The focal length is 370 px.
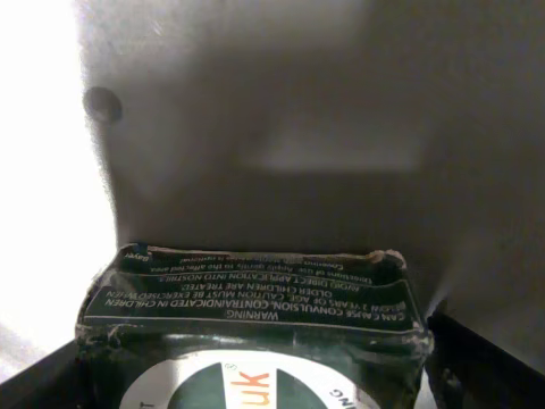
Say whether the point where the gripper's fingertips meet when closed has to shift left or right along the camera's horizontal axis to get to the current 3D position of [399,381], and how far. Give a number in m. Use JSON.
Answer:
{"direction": "right", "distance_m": 0.022}

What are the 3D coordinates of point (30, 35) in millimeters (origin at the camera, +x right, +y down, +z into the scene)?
(-41, -29, 63)

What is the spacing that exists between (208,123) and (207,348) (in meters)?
0.041

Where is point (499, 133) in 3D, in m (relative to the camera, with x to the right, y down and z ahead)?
(0.041, -0.013, 0.065)

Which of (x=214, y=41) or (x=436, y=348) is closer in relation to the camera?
(x=214, y=41)

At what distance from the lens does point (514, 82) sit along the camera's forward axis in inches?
2.40

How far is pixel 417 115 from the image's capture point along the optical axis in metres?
0.065

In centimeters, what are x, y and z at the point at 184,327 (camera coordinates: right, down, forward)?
(-1.6, 2.2, 6.6)

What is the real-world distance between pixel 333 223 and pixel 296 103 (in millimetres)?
26

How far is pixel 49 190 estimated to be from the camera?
3.08 inches

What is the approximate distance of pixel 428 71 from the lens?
0.061 metres

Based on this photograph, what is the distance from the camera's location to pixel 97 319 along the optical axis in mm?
67

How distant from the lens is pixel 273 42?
6.1cm

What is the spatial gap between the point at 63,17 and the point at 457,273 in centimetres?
9.2

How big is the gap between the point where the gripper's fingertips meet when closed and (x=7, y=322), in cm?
7.2

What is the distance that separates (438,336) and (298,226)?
0.040 meters

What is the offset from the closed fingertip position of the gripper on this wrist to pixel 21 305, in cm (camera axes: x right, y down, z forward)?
(-6.6, -0.8, 0.1)

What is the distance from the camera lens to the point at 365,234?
0.078 meters

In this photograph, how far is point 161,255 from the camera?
8.1 cm

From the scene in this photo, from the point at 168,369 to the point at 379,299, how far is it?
0.042 m

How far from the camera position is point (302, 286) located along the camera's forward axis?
7.3 centimetres

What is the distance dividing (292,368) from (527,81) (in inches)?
2.51
